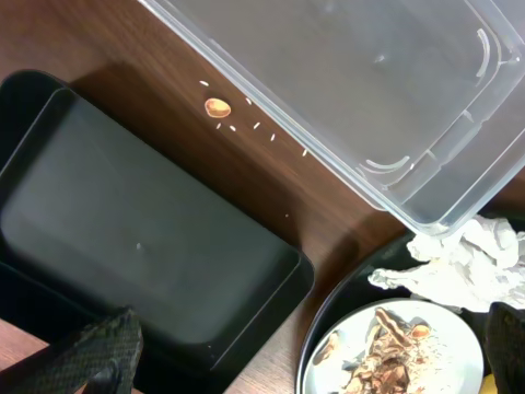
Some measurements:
the shallow black rectangular tray at x=46, y=297 lateral offset from the fingertips	left by 9.6 inches
required gripper move to reach the plate at x=459, y=349	right by 5.8 inches, down by 8.9 inches, forward by 7.3 inches
TCP approach offset of the shallow black rectangular tray at x=46, y=297	6.8 inches
